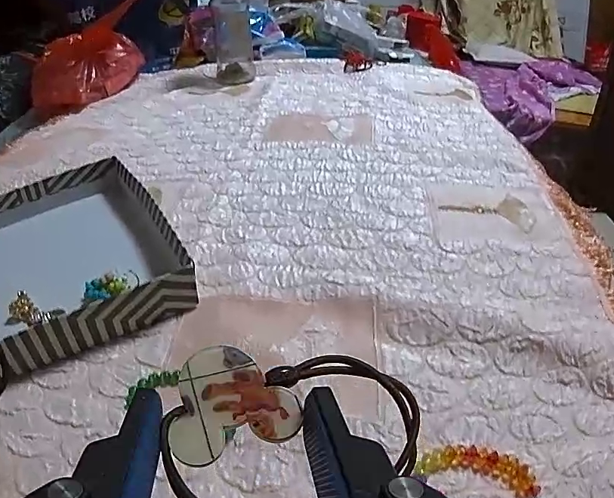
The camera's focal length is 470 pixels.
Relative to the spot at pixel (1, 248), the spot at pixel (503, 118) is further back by 134.1 cm.
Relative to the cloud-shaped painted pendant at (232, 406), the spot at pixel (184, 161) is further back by 41.1 cm.
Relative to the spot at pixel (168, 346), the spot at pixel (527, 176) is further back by 20.9 cm.
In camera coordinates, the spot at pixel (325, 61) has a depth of 84.5 cm.
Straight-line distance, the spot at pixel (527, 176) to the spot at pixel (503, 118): 140.8 cm.
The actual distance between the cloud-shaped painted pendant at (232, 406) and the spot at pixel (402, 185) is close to 39.1 cm.
